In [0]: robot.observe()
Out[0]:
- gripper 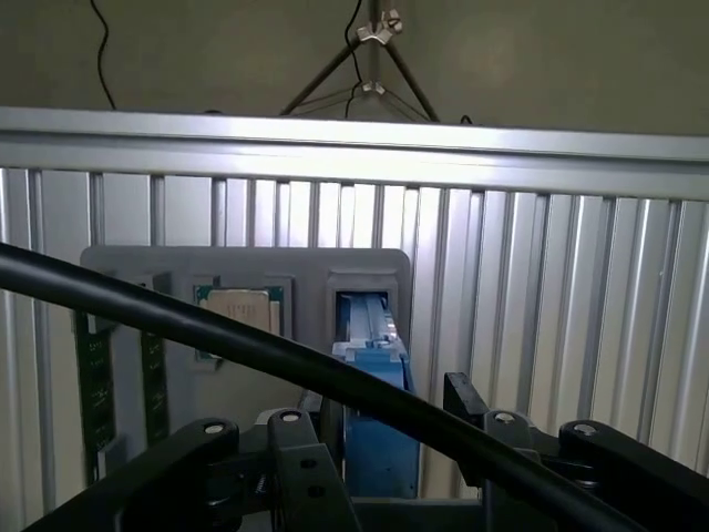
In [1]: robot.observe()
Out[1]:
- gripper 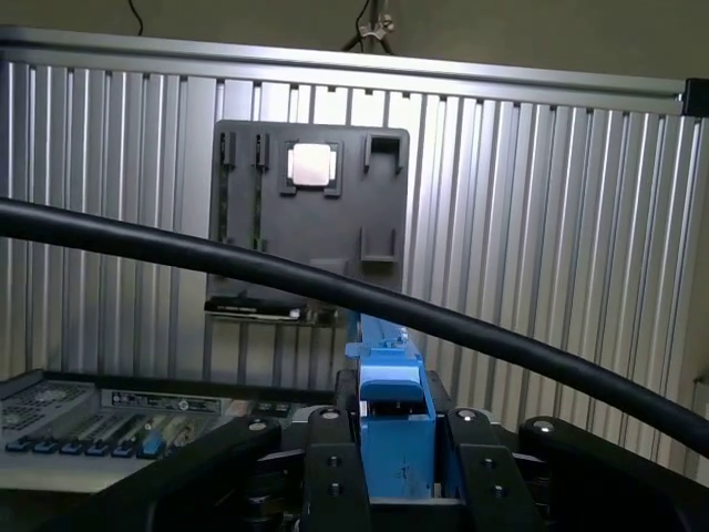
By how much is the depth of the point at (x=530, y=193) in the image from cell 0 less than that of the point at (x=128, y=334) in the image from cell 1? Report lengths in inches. 8.4 inches.
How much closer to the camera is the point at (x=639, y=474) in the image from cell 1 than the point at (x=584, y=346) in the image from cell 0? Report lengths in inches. 7.5 inches.
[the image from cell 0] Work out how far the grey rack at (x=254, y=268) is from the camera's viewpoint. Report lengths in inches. Approximately 10.5 inches.
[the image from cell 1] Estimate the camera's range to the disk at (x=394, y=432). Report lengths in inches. Approximately 4.5 inches.
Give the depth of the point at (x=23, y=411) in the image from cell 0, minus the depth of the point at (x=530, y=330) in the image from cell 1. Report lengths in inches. -7.6 inches.
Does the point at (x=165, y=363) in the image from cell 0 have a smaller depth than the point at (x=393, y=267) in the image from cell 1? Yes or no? Yes.
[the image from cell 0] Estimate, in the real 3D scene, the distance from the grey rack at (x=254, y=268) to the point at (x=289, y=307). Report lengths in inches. Approximately 1.3 inches.
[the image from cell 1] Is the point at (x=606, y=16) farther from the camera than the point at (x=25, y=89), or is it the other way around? The point at (x=606, y=16).
